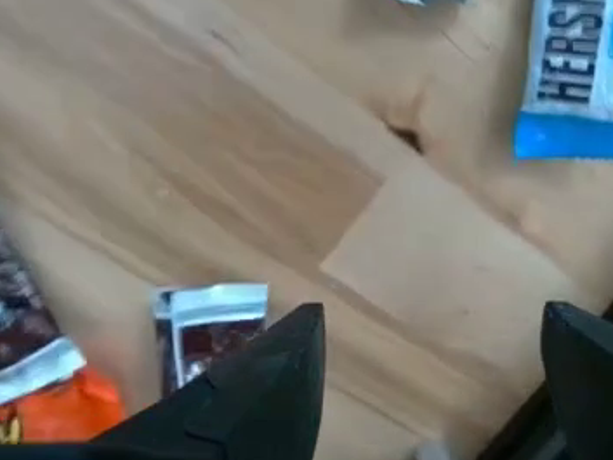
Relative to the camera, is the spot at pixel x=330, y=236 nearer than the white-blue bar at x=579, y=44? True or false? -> false
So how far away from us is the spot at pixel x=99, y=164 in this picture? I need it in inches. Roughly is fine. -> 6 in
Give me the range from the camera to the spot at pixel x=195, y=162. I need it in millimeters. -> 164 mm
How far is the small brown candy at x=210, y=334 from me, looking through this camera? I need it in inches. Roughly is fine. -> 7 in
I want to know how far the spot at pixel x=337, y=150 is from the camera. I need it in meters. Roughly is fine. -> 0.16 m
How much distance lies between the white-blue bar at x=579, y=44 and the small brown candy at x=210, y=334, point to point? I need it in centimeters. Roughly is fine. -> 13 cm
